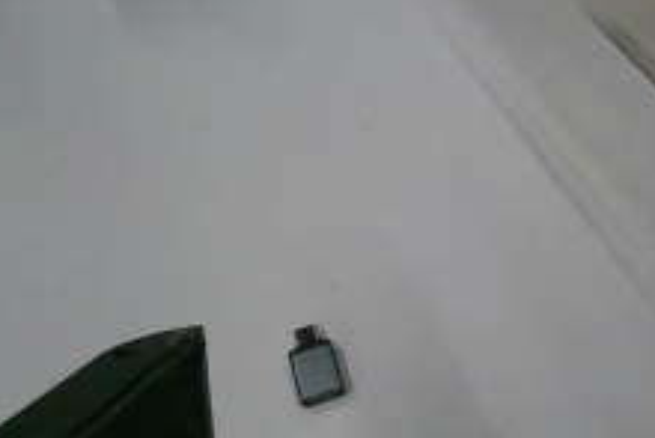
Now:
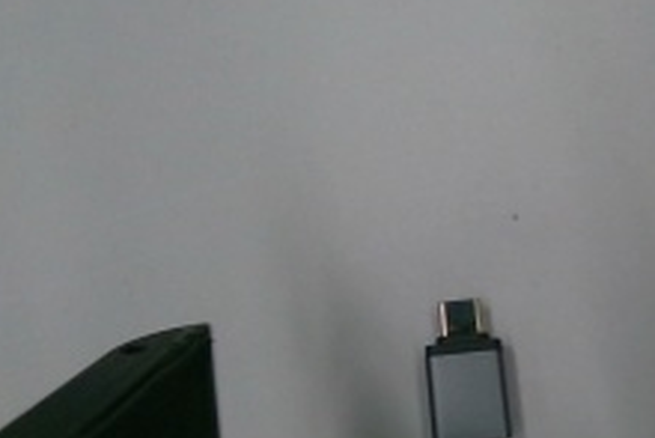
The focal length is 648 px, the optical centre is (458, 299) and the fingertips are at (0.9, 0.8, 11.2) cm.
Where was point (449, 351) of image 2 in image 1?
[301, 350]
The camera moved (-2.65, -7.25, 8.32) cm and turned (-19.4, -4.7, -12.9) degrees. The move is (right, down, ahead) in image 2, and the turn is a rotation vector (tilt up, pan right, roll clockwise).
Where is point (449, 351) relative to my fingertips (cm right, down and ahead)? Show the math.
Match in image 1: (301, 350)
Lens distortion: small
Corrected for the turn = (301, 350) rotated by (19.4, 4.7, 12.9) degrees = (369, 97)
Shift in y = 97 - 351 = -254 px
Pixels from centre = 97 - 299 = -202 px
Depth = (focal length * move down - pixels from centre * move ahead) / shift = (648 * (-7.25) - (-202) * 8.32) / (-254) = (-4698 - (-1680.64)) / (-254) = -3017.36 / (-254) = 11.9 cm
Right of the camera = (x - centre x) * depth / focal length = (449 - 458) * 11.9 / 648 = -0.2 cm
Down from the camera = (y - centre y) * depth / focal length = (351 - 299) * 11.9 / 648 = 1.0 cm
From the fingertips = (right, down, depth) - fingertips = (-0.2, 1.0, 11.9) - (0.9, 0.8, 11.2) = (-1.1, 0.2, 0.7) cm
Is that point where the fingertips would close? maybe
